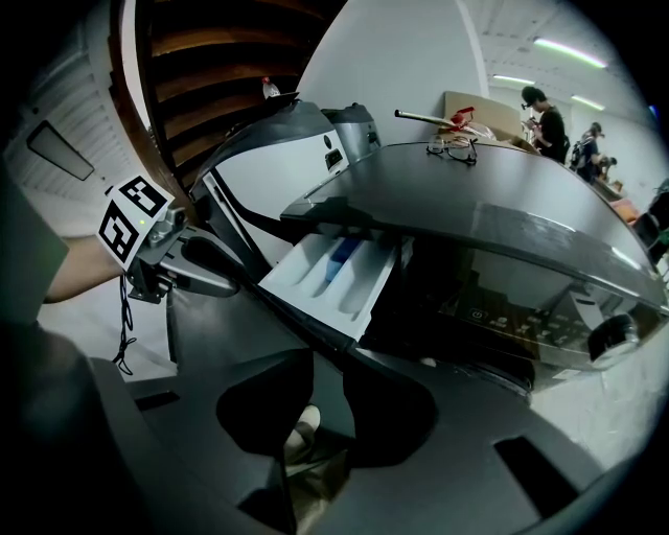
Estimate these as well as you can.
For the surface at (409,222) versus the surface at (321,156), the deeper object is the surface at (321,156).
The vector from the surface at (400,218) to the surface at (364,163) has a length of 29.2 cm.
The distance between the lens and the surface at (395,171) is 22.6 cm.
The straight-line distance between the surface at (321,156) and the surface at (260,140) is 20.3 cm.
The surface at (245,235) is at a depth of 59.5 cm.
The camera sees the surface at (260,140) at a depth of 33.8 cm.
The surface at (409,222) lies at a distance from the surface at (395,171) of about 16.4 cm.
From the look of it, the surface at (400,218) is 13.0 cm from the camera.
